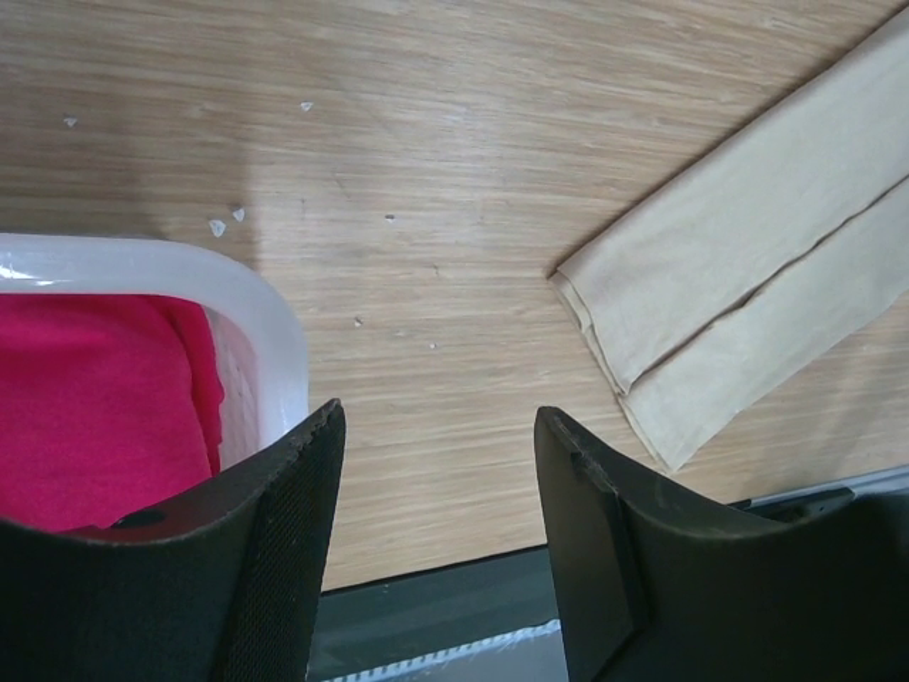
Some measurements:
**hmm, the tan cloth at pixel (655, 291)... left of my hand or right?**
right

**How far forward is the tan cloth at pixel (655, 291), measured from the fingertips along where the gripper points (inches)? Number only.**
6.3

